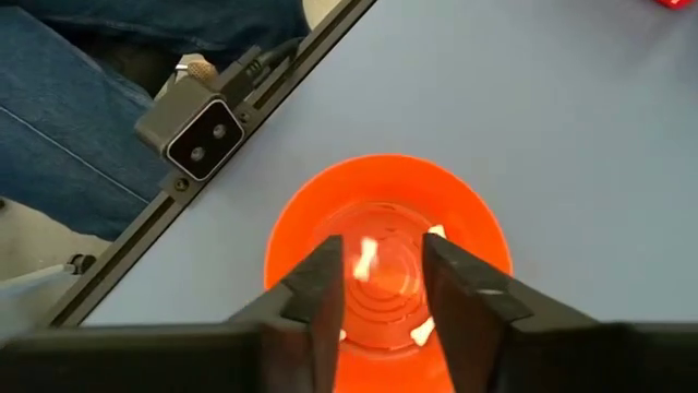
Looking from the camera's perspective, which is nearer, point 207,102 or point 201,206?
point 207,102

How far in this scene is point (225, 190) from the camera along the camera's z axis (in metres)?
0.232

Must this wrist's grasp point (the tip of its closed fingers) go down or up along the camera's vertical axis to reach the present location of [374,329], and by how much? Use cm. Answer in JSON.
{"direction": "down", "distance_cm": 5.8}

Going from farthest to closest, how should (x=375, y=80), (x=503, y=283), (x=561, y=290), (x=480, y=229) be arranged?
1. (x=375, y=80)
2. (x=561, y=290)
3. (x=480, y=229)
4. (x=503, y=283)

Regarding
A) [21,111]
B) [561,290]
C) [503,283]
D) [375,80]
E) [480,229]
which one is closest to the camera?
[503,283]

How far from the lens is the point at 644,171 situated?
0.740 feet

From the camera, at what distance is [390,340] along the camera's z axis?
0.652 feet

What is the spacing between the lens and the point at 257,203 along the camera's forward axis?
0.229m

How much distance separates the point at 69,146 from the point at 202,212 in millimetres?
260

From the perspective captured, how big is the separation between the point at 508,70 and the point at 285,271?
8.10 inches

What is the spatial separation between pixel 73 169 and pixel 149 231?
0.239 m

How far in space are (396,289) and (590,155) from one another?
0.510ft

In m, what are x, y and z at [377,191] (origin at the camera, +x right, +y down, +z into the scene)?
(0.019, -0.002, 0.212)

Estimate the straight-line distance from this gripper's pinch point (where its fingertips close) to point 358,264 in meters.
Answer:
0.106

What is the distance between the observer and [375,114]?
244mm

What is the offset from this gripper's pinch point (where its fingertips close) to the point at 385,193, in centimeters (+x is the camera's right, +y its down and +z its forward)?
(1.3, -1.9, 10.3)

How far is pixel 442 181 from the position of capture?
0.610ft

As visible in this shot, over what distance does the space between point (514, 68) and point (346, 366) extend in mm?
225

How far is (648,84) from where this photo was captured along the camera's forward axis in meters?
0.243

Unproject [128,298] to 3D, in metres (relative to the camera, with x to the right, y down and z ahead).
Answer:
(-0.133, 0.063, 0.214)

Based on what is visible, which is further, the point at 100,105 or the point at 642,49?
the point at 100,105

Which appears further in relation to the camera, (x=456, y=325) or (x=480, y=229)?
(x=480, y=229)

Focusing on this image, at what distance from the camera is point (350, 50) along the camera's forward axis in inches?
10.21

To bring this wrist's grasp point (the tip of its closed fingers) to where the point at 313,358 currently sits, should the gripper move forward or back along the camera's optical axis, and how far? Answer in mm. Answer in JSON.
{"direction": "back", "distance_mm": 47}

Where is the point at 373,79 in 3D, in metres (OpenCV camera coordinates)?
(0.019, -0.082, 0.251)

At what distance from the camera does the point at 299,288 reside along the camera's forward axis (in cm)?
7.1

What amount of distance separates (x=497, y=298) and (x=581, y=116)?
229 millimetres
